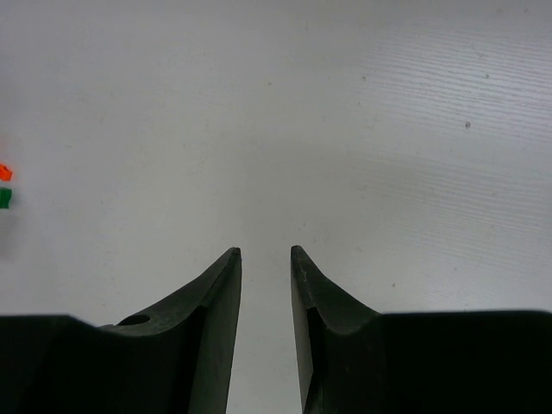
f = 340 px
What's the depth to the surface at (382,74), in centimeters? Approximately 28.6 cm.
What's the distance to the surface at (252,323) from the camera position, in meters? About 0.385 m.
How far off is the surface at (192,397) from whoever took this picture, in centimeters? Close to 6.7 cm.
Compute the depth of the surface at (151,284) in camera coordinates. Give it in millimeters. Close to 425 mm.
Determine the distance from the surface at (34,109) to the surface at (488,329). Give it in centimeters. approx 53.8 cm
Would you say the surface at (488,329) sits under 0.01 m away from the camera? no
